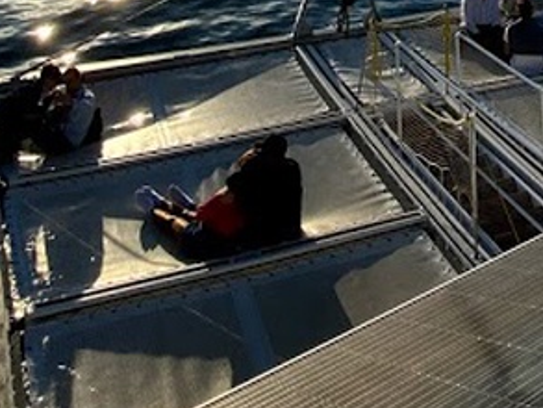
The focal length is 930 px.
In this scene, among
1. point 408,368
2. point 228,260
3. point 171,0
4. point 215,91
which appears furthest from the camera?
point 171,0

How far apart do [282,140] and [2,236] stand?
337 cm

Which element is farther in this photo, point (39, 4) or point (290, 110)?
point (39, 4)

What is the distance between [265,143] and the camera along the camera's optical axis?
33.7 ft

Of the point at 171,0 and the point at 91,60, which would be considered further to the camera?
the point at 171,0

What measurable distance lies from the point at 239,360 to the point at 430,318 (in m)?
3.72

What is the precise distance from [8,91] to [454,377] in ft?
40.6

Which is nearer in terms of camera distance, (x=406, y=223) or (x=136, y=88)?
(x=406, y=223)

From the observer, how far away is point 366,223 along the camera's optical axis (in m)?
10.4

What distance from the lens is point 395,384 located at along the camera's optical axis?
443 centimetres

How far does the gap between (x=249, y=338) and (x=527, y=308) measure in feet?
14.3

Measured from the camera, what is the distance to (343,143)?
41.0ft

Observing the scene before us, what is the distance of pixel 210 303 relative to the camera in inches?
376

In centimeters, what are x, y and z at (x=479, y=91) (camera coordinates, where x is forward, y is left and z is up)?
(1361, -309, 167)

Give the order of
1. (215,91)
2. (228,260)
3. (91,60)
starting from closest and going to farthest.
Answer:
(228,260)
(215,91)
(91,60)

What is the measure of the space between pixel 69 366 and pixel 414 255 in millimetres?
3460

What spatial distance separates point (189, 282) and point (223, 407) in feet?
16.5

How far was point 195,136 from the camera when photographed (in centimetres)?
1351

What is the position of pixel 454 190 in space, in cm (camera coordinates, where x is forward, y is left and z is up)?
(1159, -231, 17)

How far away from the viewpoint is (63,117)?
1319 centimetres

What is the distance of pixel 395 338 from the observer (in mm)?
5068

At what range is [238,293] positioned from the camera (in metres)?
9.61

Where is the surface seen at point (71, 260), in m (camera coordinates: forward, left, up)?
(10.67, 2.09, -0.58)
